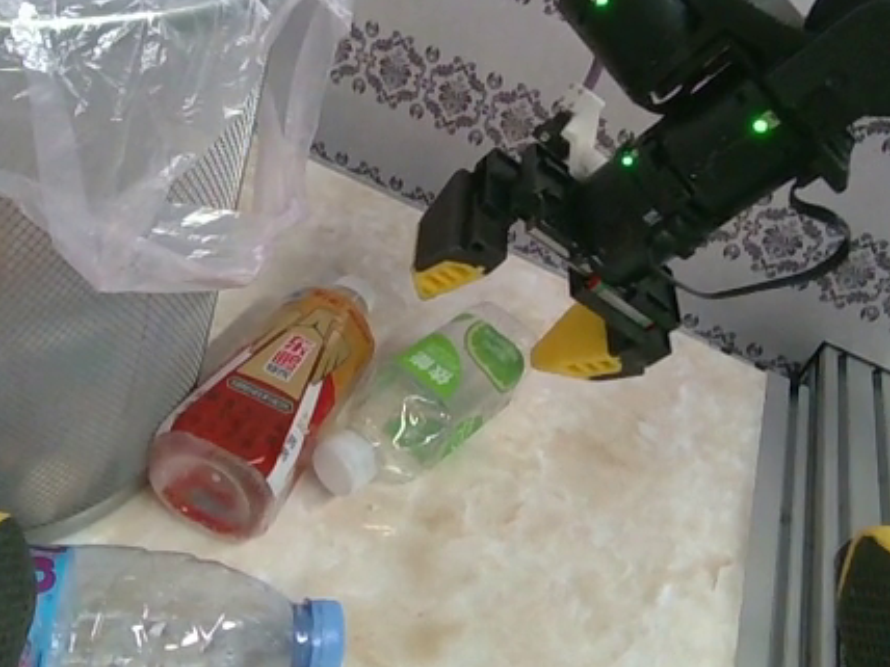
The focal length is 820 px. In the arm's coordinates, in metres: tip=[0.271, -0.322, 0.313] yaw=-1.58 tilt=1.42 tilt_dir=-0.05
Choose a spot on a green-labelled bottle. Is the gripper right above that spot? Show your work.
Green-labelled bottle: at (433, 391)
Spot straight below the gripper: below the picture
Gap right in the picture ≈ 0.058 m
Gap up in the picture ≈ 0.274 m
Picture right, in the arm's axes = (cos(yaw), sin(yaw)) = (cos(-1.58), sin(-1.58)) = (-0.009, -1.000)
Picture up, in the arm's axes = (-sin(yaw), cos(yaw)) = (1.000, -0.009)
Move = gap right · picture right + gap up · picture up = 0.058 · (-0.009, -1.000) + 0.274 · (1.000, -0.009) = (0.273, -0.060) m
New position = tip + move = (0.271, -0.322) + (0.273, -0.060) = (0.544, -0.382) m
Length of the move = √(0.273² + (-0.060)²) = 0.280 m
Lined up (within 0.02 m)? 0.280 ≥ 0.02, so no
